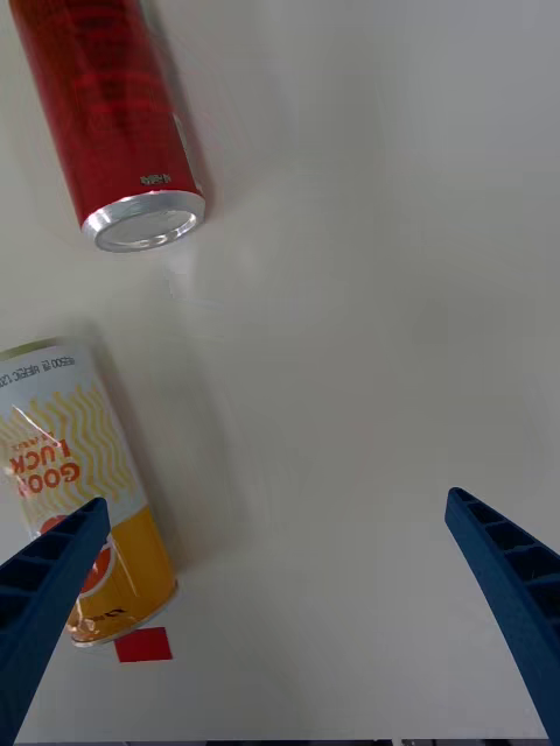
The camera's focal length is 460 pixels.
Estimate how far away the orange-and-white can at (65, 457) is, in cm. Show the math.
Real size: about 13.1 cm
Edge pixels: (19, 347), (136, 628)
Size in pixels = sqrt((136 - 19)^2 + (628 - 347)^2) = 304 px
Distance = focal length * real size / size in pixels = 460 * 13.1 / 304 = 19.8 cm
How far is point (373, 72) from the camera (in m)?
0.187
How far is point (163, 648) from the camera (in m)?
0.247
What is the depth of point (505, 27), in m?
0.173
